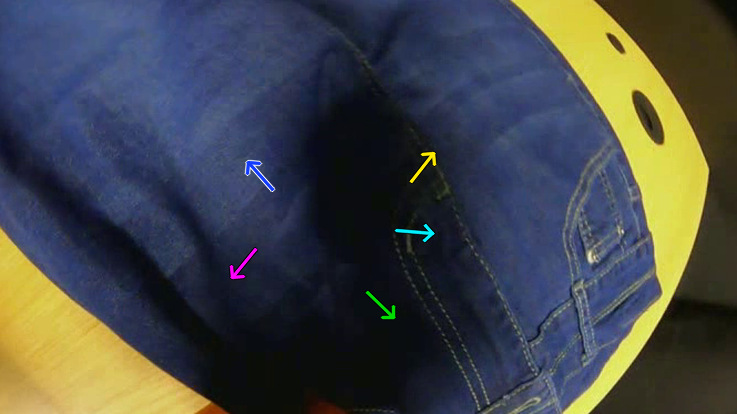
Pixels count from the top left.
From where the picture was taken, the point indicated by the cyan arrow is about 154 mm away.
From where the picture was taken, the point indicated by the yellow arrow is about 159 mm away.
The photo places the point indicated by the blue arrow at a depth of 129 mm.
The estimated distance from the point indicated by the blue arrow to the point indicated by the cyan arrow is 84 mm.
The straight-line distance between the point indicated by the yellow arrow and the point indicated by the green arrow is 83 mm.
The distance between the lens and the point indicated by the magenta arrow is 128 mm.
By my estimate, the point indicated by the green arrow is 145 mm from the camera.
